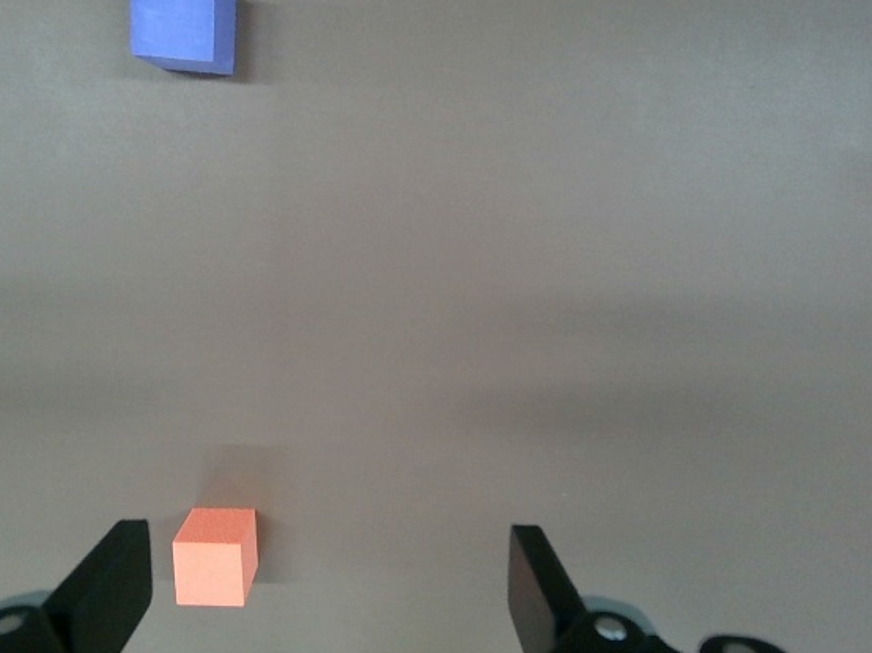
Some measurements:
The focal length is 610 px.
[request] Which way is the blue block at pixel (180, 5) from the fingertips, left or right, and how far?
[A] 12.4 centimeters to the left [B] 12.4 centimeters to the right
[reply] [A]
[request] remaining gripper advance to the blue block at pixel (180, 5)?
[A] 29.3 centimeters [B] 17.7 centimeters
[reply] [A]
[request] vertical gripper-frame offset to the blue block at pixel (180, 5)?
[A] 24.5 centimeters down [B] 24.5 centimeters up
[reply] [B]
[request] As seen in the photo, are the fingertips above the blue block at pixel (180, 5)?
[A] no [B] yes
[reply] [A]
